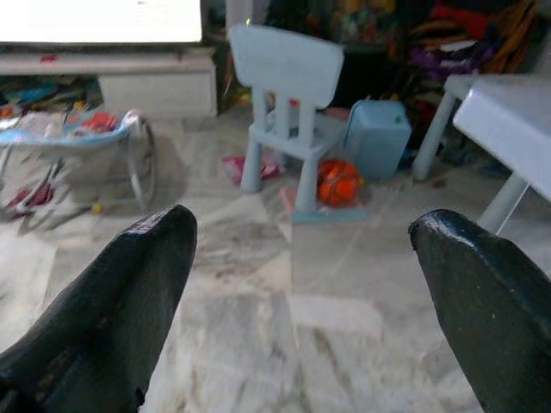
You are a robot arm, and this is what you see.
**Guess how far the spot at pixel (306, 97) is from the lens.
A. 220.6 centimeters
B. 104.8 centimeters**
B

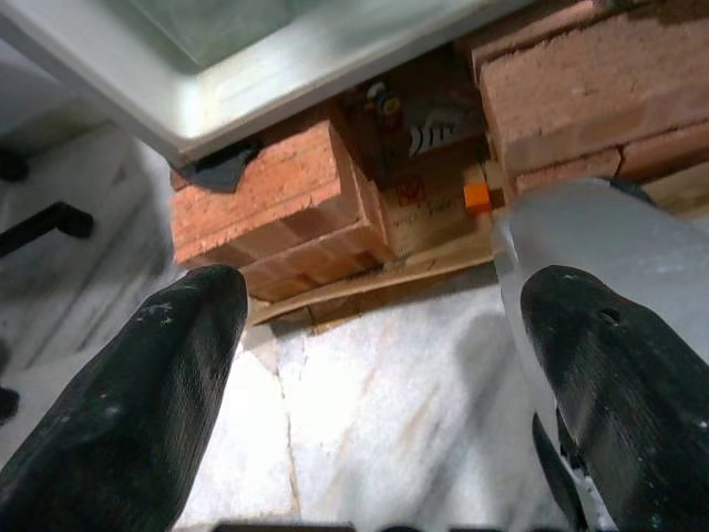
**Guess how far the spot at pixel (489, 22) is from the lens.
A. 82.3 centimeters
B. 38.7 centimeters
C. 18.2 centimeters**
B

